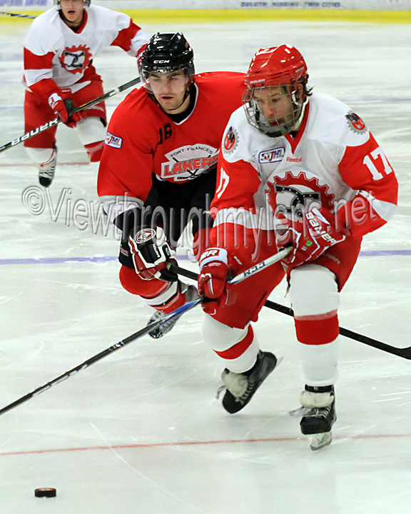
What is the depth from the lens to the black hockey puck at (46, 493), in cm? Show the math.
Edges: (34, 492), (56, 492)
True size across the line of sight ≈ 8.3 cm
Apparent size = 56 - 34 = 22 px
Focal length ≈ 3770 px
Distance from the camera = focal length * true size / apparent size = 3770 * 8.3 / 22 = 1422.3 cm
